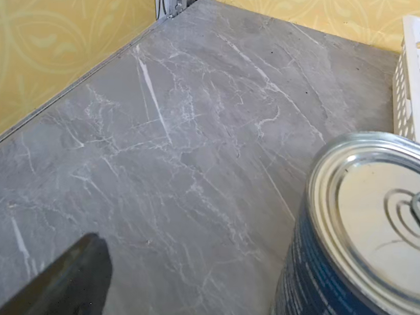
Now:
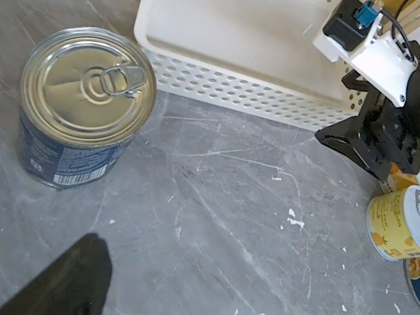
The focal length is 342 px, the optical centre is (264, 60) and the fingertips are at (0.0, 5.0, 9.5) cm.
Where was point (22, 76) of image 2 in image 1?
[310, 195]
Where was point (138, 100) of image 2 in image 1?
out of view
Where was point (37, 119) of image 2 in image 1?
[343, 264]
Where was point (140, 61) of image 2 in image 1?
out of view
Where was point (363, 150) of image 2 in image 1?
out of view
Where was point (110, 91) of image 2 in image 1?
out of view
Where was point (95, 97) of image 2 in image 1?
[413, 238]
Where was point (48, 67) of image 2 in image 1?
[338, 184]
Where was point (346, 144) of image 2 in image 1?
out of view
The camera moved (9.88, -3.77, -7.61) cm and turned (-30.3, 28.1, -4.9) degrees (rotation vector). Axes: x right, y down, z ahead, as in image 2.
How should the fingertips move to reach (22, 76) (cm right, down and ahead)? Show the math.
Same point in image 1: (310, 195)
Lens distortion: small
Corrected for the turn = (310, 195) rotated by (30.3, -28.1, 4.9) degrees = (131, 2)
Parallax in x = 131 - 22 = 109 px
Pixels from centre = 131 - 264 = -133 px
Depth = (focal length * move right - pixels from centre * move ahead) / parallax = (342 * 9.88 - (-133) * (-7.61)) / 109 = (3378.96 - 1012.13) / 109 = 2366.83 / 109 = 21.7 cm
Right of the camera = (x - centre x) * depth / focal length = (22 - 264) * 21.7 / 342 = -15.4 cm
Down from the camera = (y - centre y) * depth / focal length = (76 - 60) * 21.7 / 342 = 1.0 cm
Offset = (right, down, depth) - fingertips = (-15.4, 1.0, 21.7) - (0.0, 5.0, 9.5) = (-15.4, -4.0, 12.2) cm
Between the fingers? no
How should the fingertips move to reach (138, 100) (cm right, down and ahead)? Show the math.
Same point in image 1: out of view, so can't triangulate
Estimated depth: about 25.0 cm
Right of the camera: about -9.3 cm
Down from the camera: about 2.7 cm
Offset = (right, down, depth) - fingertips = (-9.3, 2.7, 25.0) - (0.0, 5.0, 9.5) = (-9.3, -2.3, 15.5) cm
Between the fingers? no
